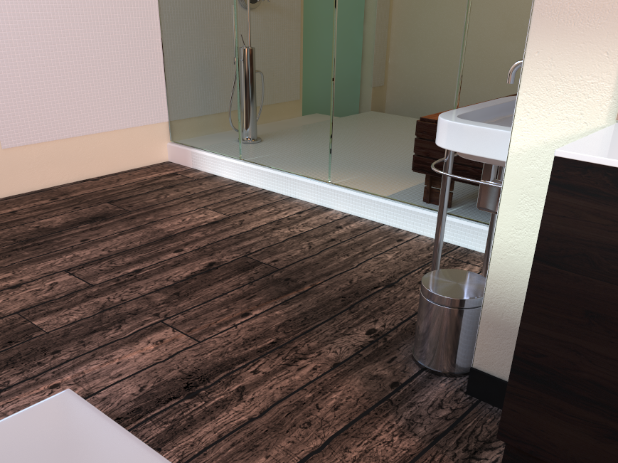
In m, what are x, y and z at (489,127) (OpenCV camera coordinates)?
(0.49, -0.28, 1.71)

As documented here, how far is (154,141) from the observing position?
161 inches

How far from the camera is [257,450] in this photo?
1.62 metres

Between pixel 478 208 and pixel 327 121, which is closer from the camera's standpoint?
pixel 478 208

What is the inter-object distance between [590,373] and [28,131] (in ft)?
10.4

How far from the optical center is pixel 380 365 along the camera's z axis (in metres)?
1.98

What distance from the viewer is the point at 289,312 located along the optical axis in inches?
90.2

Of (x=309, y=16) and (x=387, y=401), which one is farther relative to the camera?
(x=309, y=16)

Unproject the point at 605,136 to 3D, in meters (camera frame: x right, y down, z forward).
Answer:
(0.55, -0.18, 1.17)

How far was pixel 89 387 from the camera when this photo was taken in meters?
1.86

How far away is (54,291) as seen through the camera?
2428 millimetres

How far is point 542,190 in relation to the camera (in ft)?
4.90

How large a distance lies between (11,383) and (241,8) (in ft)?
7.58

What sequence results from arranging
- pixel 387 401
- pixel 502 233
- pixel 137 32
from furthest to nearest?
pixel 137 32
pixel 387 401
pixel 502 233

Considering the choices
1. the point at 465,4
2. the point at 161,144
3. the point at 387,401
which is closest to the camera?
the point at 387,401

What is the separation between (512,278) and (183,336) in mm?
1103

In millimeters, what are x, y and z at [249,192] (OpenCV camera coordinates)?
(-340, -222, 3612)

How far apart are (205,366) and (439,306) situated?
0.75 metres

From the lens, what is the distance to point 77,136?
145 inches

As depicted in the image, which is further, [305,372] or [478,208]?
[478,208]

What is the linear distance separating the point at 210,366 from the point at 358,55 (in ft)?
5.61

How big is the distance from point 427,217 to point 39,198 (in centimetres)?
207

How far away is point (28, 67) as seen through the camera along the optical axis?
133 inches
